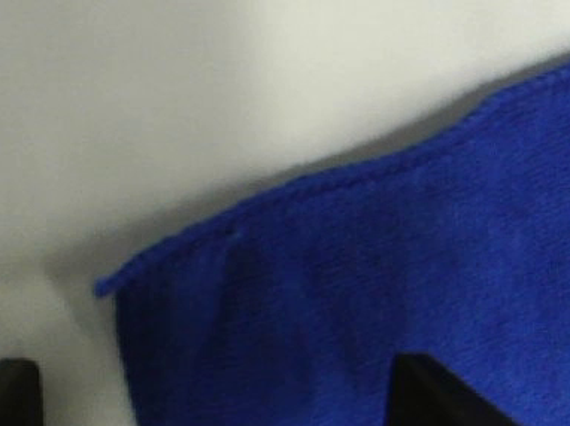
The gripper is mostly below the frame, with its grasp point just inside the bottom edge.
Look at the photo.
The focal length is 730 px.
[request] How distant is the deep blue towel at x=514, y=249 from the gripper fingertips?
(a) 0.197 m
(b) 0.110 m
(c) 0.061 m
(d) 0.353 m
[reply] c
